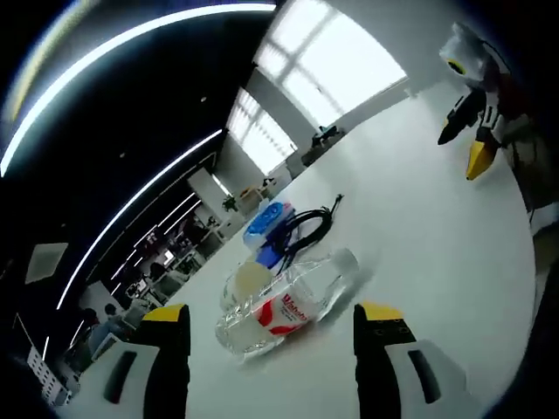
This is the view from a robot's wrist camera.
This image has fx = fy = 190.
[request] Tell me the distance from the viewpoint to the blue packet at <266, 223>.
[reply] 463 millimeters
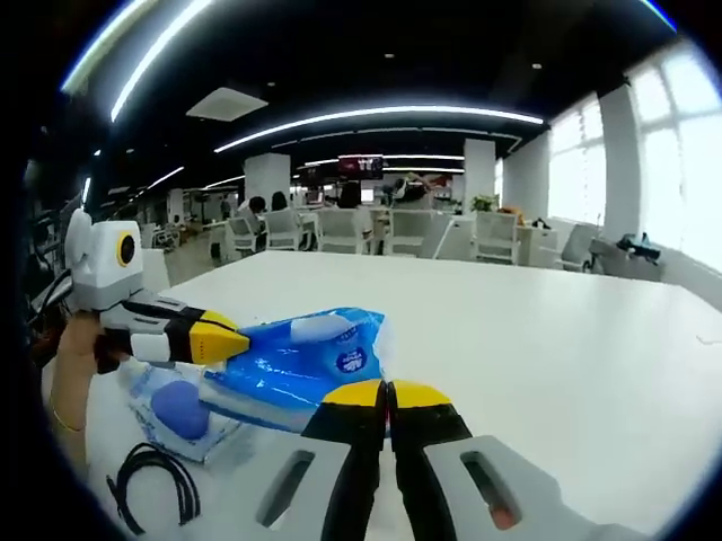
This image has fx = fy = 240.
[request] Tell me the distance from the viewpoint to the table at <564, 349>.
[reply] 316 millimeters
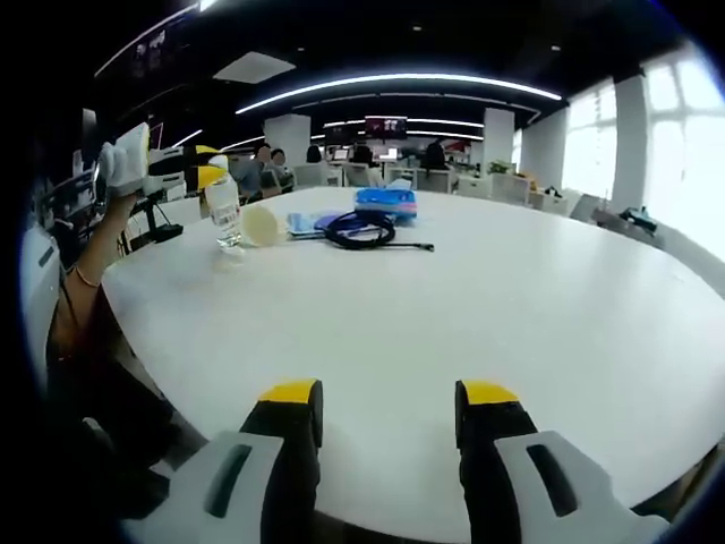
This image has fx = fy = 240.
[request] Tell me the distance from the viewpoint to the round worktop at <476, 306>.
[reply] 243 millimeters
